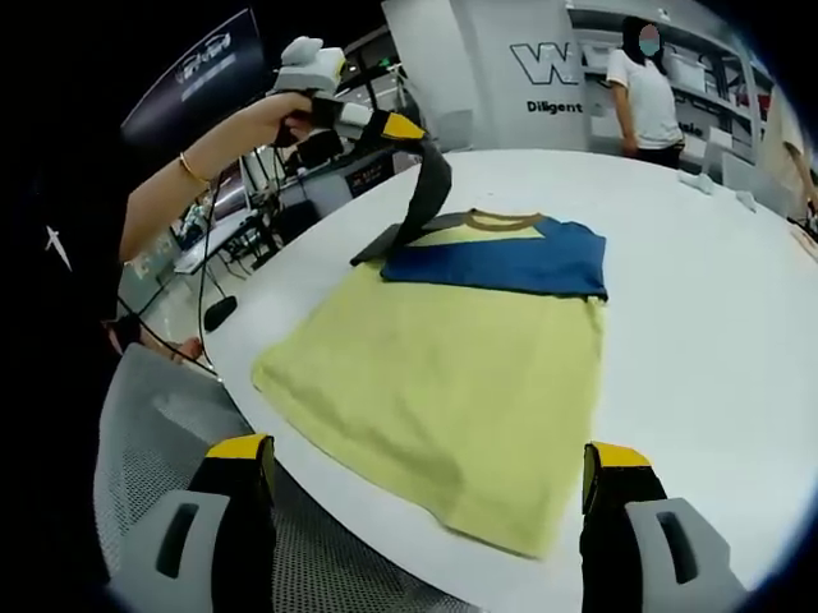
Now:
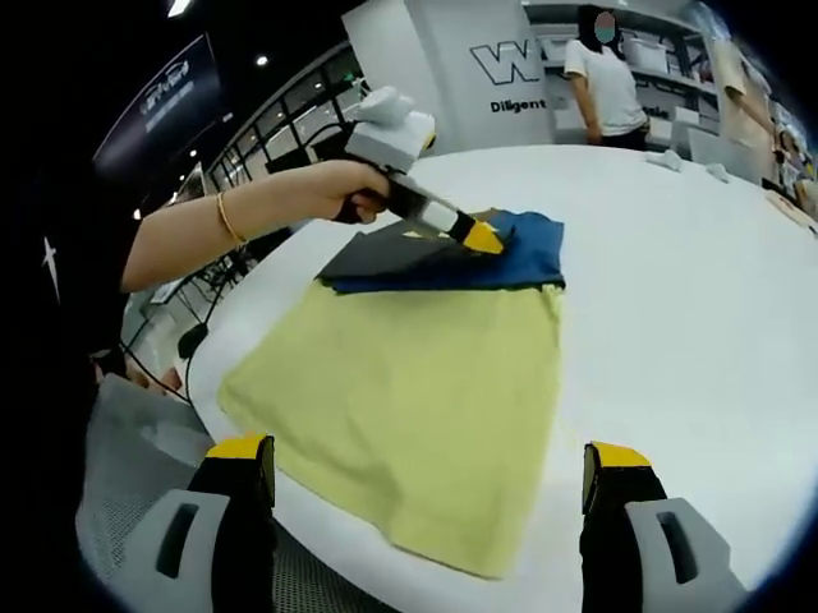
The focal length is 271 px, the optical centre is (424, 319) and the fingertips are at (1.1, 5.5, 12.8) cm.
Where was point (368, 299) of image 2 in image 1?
[413, 290]
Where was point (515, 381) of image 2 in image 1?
[562, 383]
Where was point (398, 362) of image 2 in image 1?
[447, 355]
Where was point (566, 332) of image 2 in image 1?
[608, 344]
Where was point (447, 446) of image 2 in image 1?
[501, 437]
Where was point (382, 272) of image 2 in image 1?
[426, 264]
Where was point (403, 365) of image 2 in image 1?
[454, 358]
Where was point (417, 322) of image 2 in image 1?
[465, 318]
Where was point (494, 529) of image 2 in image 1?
[542, 515]
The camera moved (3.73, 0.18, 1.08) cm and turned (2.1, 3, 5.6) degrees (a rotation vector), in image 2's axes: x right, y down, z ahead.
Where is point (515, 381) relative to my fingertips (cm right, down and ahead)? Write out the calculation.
Match in image 1: (562, 383)
Lens distortion: too large to triangulate
Depth ≈ 18.3 cm
Right of the camera ≈ 6.6 cm
Down from the camera ≈ 4.5 cm
From the fingertips = (right, down, depth) − fingertips = (6.6, 4.5, 18.3) − (1.1, 5.5, 12.8) = (5.5, -1.0, 5.5) cm
If I closed now, would that point be between the fingertips? no
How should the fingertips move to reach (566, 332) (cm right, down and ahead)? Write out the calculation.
Match in image 1: (608, 344)
Lens distortion: too large to triangulate
Depth ≈ 20.1 cm
Right of the camera ≈ 11.8 cm
Down from the camera ≈ 1.1 cm
From the fingertips = (right, down, depth) − fingertips = (11.8, 1.1, 20.1) − (1.1, 5.5, 12.8) = (10.7, -4.4, 7.3) cm
If I closed now, would that point be between the fingertips? no
